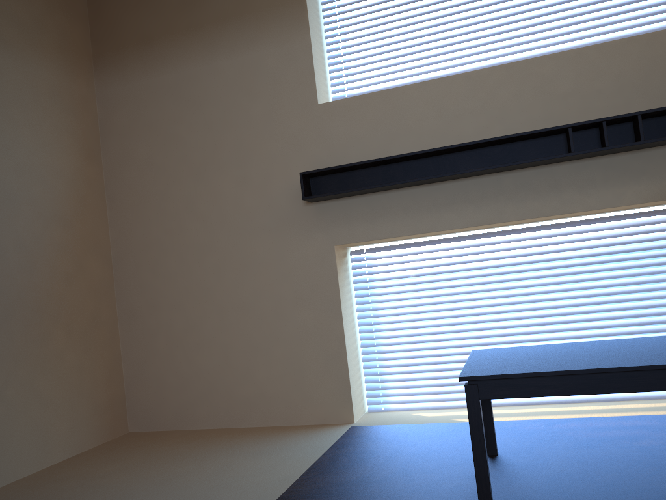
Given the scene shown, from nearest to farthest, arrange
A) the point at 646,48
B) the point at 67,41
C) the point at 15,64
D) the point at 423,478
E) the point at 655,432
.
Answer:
the point at 423,478
the point at 655,432
the point at 646,48
the point at 15,64
the point at 67,41

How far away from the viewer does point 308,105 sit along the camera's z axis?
15.2ft

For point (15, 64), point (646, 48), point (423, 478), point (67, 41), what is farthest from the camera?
point (67, 41)

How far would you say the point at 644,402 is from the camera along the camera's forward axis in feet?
13.5

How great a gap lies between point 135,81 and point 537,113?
341 centimetres

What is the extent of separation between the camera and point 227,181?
15.9 ft

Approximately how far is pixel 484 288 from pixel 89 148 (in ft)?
11.8

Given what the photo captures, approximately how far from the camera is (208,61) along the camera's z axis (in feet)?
16.1

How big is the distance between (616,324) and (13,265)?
442 cm

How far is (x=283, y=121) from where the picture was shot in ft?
15.4

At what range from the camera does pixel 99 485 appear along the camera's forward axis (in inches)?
143

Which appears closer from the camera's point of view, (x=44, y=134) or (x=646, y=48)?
(x=646, y=48)

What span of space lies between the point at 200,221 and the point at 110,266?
970 millimetres

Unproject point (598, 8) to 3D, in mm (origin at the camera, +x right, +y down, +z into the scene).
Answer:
(1990, -1924, 4318)

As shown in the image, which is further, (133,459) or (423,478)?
(133,459)

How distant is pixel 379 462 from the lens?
3446 millimetres

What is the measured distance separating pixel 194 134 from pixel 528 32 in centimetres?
283

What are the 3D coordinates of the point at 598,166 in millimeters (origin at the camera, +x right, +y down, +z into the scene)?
(1838, -683, 3989)

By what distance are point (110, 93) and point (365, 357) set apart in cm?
327

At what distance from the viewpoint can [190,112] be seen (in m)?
4.95

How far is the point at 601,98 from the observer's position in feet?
13.1

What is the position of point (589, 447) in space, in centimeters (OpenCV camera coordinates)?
(146, 104, 328)

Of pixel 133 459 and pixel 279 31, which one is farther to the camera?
pixel 279 31
